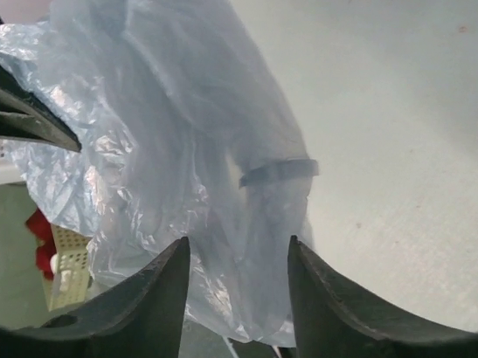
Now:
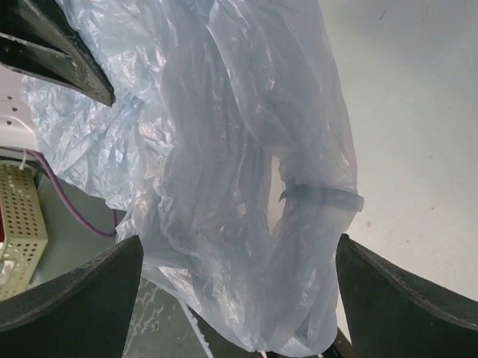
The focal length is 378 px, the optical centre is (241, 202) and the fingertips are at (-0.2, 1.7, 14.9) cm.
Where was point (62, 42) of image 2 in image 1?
[21, 105]
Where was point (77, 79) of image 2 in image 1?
[45, 134]
